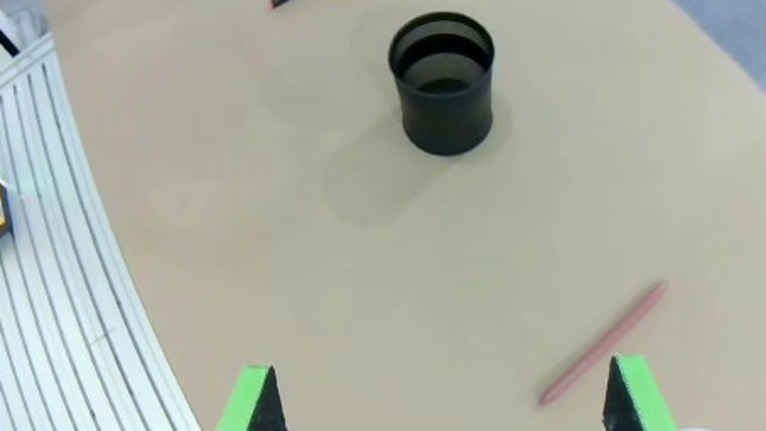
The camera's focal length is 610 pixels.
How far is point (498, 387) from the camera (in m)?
0.458
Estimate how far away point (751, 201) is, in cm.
49.9
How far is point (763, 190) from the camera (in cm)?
50.3
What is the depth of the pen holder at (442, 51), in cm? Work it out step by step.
Physical size ≈ 12.2 cm
Edge pixels: (441, 12), (441, 154)
Apparent size = 154 - 12 = 142 px
Distance from the camera = focal length * physical size / apparent size = 610 * 12.2 / 142 = 52.4 cm
